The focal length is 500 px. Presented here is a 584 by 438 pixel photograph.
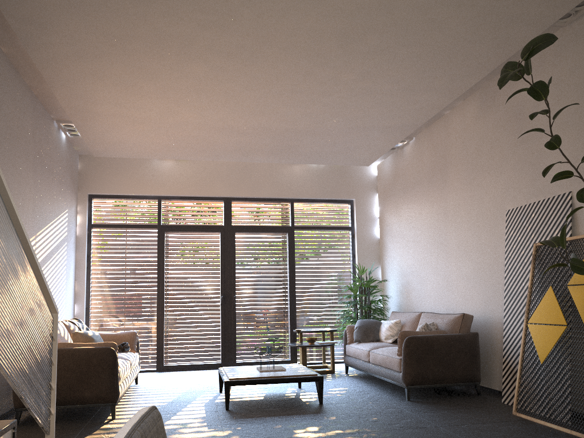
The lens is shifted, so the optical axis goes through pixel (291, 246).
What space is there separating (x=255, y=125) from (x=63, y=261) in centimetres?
337

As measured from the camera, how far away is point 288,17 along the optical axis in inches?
165

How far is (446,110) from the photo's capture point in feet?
21.9

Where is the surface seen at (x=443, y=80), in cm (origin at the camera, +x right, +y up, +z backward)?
(164, 179, -544)

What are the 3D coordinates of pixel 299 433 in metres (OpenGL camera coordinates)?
(0.06, -1.54, -4.15)

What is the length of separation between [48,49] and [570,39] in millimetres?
4751

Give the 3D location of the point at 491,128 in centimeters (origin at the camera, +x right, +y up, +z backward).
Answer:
(227, 134, -575)

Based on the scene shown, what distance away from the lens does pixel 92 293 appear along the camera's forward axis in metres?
8.21

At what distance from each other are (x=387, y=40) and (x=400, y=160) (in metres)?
3.79

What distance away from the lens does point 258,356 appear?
8626 mm

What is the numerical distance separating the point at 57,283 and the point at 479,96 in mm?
5978

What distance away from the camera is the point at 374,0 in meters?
3.98

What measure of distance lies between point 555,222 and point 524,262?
55 centimetres

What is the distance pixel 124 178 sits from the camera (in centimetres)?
834

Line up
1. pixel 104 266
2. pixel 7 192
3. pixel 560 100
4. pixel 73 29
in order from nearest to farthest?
pixel 7 192 → pixel 73 29 → pixel 560 100 → pixel 104 266

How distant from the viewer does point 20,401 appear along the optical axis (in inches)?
184

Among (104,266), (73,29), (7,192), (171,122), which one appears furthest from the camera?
(104,266)

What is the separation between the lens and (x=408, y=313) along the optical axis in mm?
7120

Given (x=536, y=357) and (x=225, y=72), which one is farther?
(x=225, y=72)

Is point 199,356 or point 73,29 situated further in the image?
point 199,356

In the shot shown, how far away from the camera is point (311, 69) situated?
5.12 metres

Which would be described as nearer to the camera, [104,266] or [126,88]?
[126,88]

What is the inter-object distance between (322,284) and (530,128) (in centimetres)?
470
